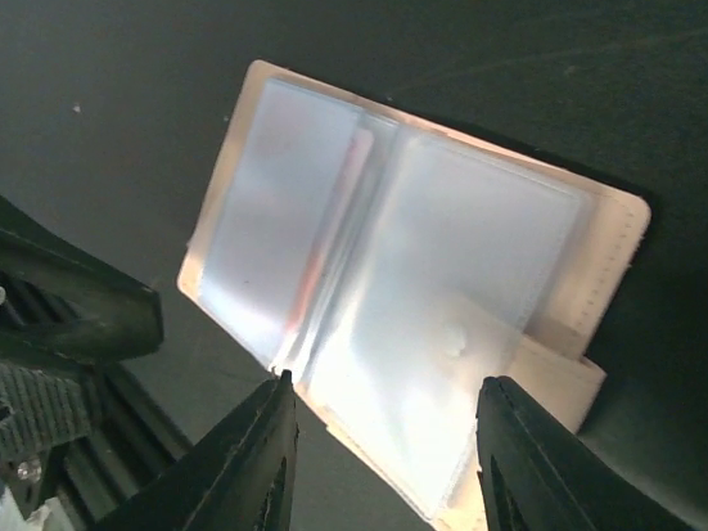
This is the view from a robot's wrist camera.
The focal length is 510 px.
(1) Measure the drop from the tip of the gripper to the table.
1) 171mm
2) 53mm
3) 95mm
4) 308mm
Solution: 2
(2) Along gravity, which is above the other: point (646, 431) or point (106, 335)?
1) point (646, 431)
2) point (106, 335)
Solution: 2
